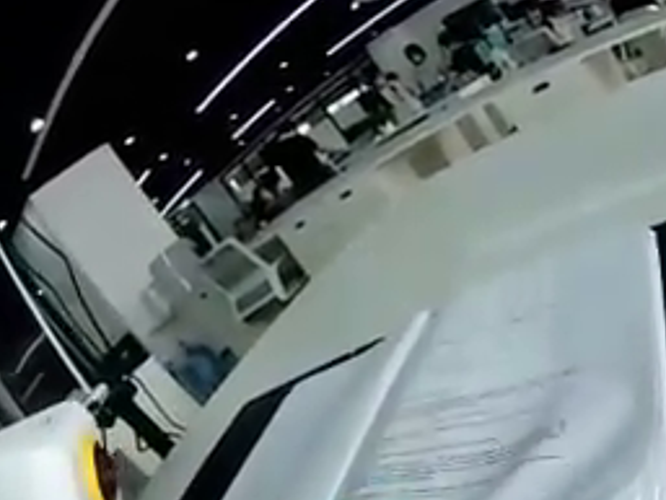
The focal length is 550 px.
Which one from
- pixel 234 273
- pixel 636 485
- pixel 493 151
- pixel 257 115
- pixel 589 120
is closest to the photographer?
pixel 636 485

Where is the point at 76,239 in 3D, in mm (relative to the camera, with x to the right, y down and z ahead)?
(-2241, -228, 4426)

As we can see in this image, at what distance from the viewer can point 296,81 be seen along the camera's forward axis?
5873 millimetres

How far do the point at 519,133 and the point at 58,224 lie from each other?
4.379 m

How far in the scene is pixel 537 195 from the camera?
1.866 feet

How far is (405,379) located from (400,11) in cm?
651.2

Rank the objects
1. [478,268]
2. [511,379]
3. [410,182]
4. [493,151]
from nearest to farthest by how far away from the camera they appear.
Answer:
[511,379] < [478,268] < [493,151] < [410,182]

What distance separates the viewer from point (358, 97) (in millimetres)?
5781

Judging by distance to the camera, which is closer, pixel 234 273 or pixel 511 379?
pixel 511 379

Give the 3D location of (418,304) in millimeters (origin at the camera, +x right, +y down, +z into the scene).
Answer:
(80, 51, 503)

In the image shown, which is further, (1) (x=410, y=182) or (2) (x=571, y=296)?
(1) (x=410, y=182)

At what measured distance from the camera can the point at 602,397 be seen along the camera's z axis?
207mm

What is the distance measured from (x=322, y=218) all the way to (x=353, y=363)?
99.83 inches

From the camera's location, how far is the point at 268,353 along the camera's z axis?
0.762 meters

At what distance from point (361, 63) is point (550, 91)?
401.4cm

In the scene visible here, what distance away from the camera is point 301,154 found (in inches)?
201.91

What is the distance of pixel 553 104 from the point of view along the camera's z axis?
221.0 centimetres

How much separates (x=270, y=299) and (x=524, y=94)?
1.964 meters

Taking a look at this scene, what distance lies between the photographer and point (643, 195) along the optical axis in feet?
1.279

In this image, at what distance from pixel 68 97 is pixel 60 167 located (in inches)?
39.46

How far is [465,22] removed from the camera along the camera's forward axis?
18.322 ft

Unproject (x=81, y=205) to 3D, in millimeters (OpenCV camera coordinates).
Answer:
(-2273, -525, 4589)

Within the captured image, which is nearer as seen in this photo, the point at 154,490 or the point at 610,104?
the point at 154,490
